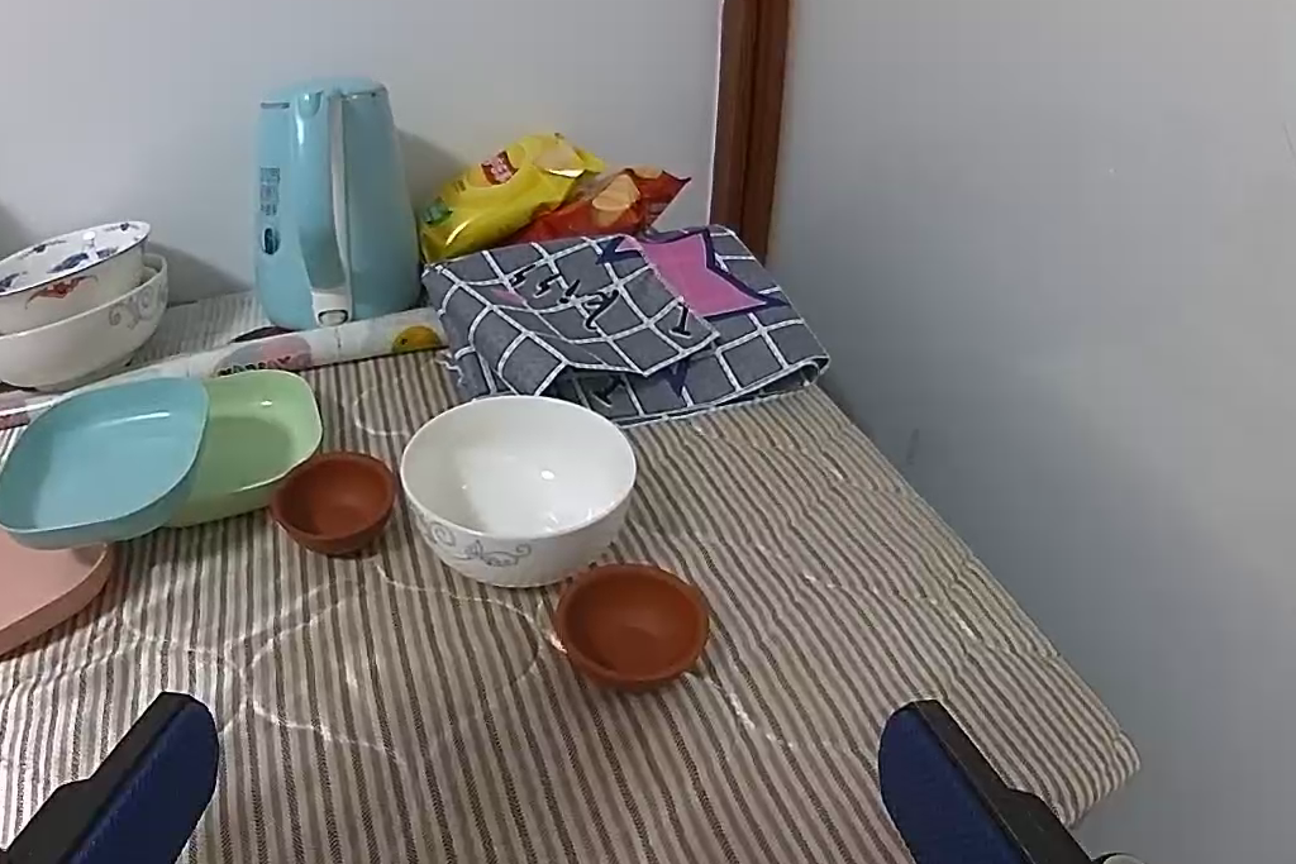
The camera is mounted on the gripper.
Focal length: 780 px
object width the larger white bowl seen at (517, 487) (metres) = 0.118
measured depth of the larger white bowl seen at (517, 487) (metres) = 0.446
